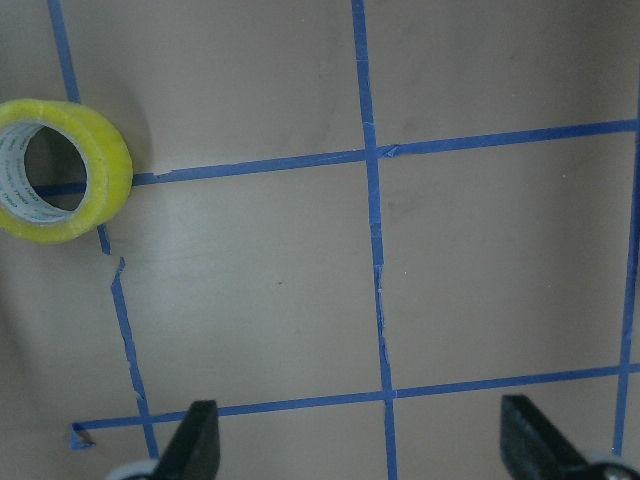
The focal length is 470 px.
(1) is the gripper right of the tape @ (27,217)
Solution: Yes
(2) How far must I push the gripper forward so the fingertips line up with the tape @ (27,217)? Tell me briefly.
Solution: For the fingertips to be even with the tape @ (27,217), the arm must advance 21.9 cm.
